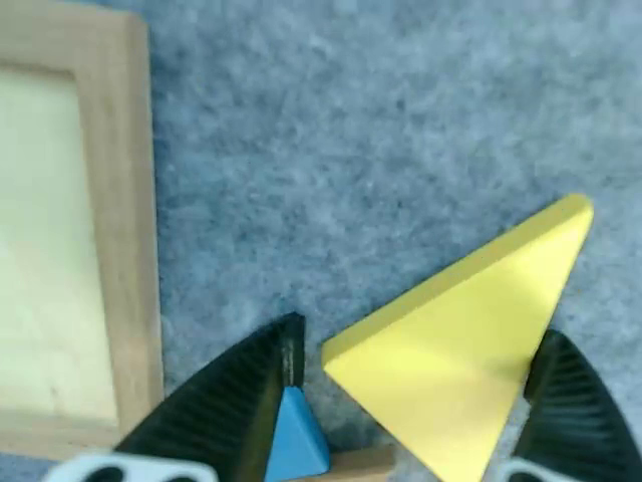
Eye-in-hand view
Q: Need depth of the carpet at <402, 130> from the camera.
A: 3.5 in
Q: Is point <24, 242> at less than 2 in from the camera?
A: no
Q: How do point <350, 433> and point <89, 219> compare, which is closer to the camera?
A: point <89, 219>
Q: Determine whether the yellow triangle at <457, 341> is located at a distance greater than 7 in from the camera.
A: no
